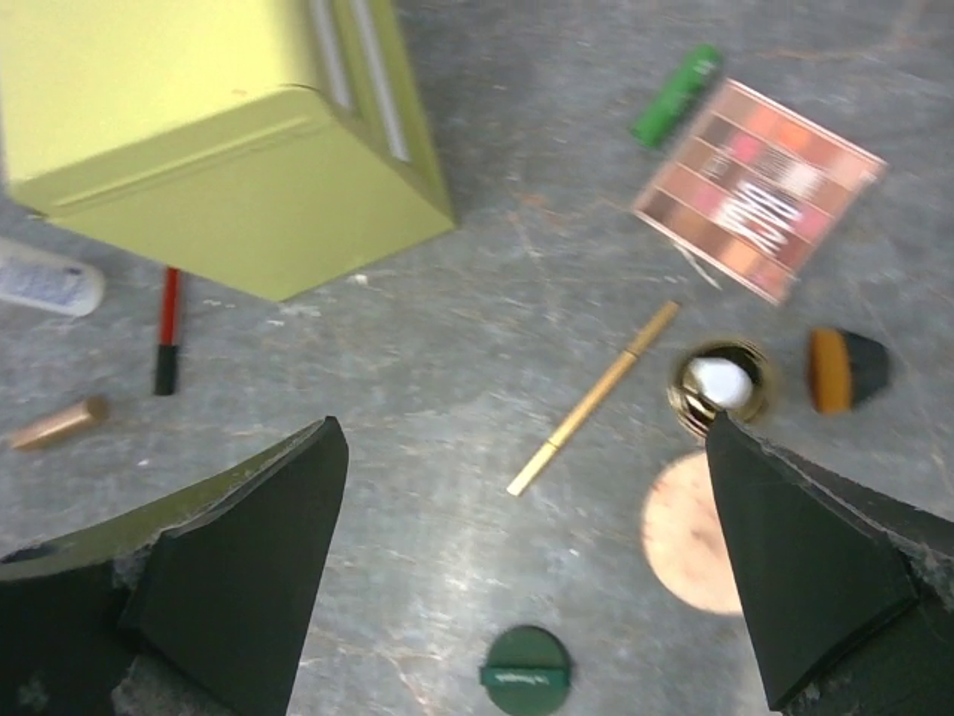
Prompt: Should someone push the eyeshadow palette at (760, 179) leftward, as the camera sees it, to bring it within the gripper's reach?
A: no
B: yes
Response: B

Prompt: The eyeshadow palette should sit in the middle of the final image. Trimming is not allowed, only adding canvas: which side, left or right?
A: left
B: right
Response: B

